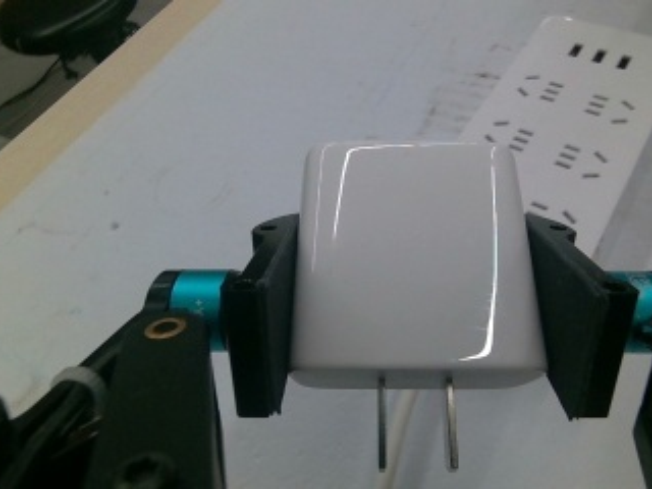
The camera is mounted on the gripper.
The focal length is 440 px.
Input: Checking: how far is the surface at (308, 100) from my camera right now?
1: 12.6 in
2: 60.9 in
3: 5.7 in
4: 27.7 in
Output: 1
Input: Which of the surface at (125, 172) and the surface at (579, 208) is the camera farther from?
1: the surface at (125, 172)
2: the surface at (579, 208)
Output: 1
Input: What's the distance to the surface at (324, 412) from the camera position?
1: 8.0 in
2: 4.7 in
Output: 1
Input: Camera distance of the surface at (5, 151)?
1: 9.4 in
2: 15.3 in
Output: 2
Input: Find the distance between the surface at (557, 188) and the camera.
1: 4.8 in
2: 8.1 in
Output: 2
Input: For this image, determine the depth of the surface at (237, 192).
1: 11.3 in
2: 5.3 in
Output: 1
Input: Determine the distance from the surface at (125, 172) to the surface at (324, 412).
1: 8.7 in
2: 4.8 in
Output: 1
Input: Estimate, in the real 3D scene, the distance from the surface at (557, 188) to the surface at (237, 192).
1: 4.0 in
2: 13.5 in
3: 7.4 in
Output: 3
